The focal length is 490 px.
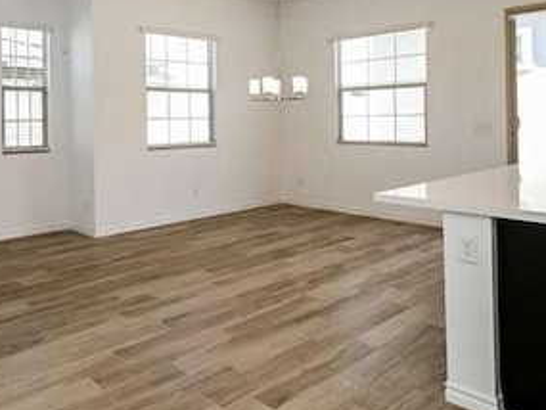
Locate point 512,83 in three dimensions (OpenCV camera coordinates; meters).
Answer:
(2.43, -1.35, 5.81)

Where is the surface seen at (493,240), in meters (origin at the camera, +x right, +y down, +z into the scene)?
(0.88, 0.12, 2.42)

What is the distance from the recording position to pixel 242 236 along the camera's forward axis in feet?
18.4

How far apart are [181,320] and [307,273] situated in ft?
4.69

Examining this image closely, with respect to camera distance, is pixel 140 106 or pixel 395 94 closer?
pixel 140 106

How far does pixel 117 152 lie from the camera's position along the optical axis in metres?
5.44

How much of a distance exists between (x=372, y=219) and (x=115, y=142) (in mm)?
3328

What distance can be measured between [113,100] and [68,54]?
844 mm

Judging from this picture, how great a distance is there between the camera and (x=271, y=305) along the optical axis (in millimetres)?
3643

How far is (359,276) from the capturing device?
4.38 meters

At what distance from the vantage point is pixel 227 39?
261 inches

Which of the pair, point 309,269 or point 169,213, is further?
point 169,213

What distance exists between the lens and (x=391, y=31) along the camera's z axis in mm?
6423

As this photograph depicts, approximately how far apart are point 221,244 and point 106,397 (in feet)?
9.64

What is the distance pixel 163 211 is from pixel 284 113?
103 inches

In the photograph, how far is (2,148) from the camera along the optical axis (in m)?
4.91

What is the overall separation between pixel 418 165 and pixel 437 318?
324 cm

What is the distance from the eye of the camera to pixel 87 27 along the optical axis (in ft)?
16.4

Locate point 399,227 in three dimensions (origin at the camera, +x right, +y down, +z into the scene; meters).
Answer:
(1.35, 0.19, 6.30)

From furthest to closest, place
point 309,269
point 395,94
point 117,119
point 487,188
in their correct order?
1. point 395,94
2. point 117,119
3. point 309,269
4. point 487,188

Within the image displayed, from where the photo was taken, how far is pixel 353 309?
3.67m

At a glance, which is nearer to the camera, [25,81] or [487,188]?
[487,188]

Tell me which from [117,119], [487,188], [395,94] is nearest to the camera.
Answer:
[487,188]
